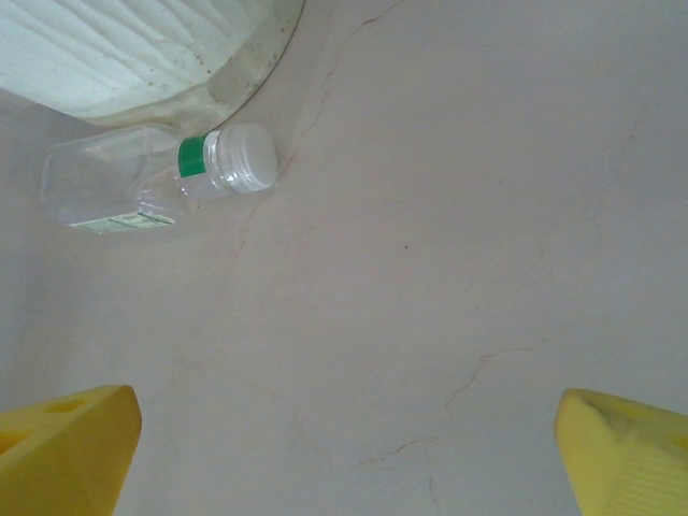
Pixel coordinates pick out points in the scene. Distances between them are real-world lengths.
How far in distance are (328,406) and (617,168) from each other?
17.9cm

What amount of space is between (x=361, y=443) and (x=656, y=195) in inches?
6.86

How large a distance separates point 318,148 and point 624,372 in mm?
194

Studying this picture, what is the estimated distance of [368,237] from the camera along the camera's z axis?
0.233 m

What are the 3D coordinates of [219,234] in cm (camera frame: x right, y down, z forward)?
(-8.3, -1.6, 28.5)

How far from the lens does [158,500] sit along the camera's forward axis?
10.53 inches

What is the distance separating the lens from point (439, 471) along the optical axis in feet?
0.631

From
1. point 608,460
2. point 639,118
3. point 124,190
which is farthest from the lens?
point 124,190

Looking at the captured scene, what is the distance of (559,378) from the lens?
17.7 cm

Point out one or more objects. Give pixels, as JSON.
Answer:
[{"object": "clear bottle", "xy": [161, 176]}]

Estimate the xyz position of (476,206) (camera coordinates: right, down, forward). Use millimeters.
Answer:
(66, -25, 208)

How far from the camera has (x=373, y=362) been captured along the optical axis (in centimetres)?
21.8

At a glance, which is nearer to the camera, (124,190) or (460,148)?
(460,148)

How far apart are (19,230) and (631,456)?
50.8cm

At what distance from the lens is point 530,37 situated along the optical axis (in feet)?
0.693

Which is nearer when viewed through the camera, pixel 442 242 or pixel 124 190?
pixel 442 242

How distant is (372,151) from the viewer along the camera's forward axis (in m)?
0.242

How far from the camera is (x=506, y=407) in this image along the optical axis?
0.185m
